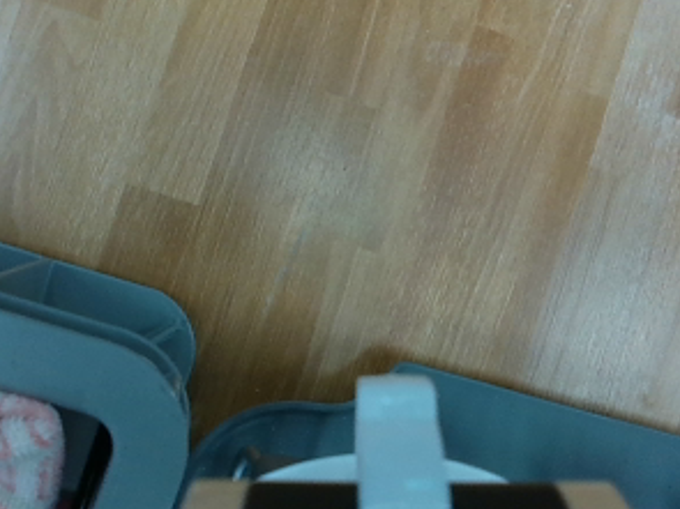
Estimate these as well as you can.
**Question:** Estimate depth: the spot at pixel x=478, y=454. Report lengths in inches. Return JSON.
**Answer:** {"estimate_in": 10.8}

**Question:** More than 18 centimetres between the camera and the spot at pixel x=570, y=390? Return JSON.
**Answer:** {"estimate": true}

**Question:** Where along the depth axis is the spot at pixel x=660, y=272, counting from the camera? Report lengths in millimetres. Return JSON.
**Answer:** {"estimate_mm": 305}

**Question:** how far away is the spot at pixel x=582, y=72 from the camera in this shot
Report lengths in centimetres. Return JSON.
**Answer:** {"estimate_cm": 29.4}

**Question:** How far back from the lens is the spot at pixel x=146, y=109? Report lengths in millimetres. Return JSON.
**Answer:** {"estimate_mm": 261}

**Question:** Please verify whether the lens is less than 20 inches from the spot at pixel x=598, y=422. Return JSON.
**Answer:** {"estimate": true}

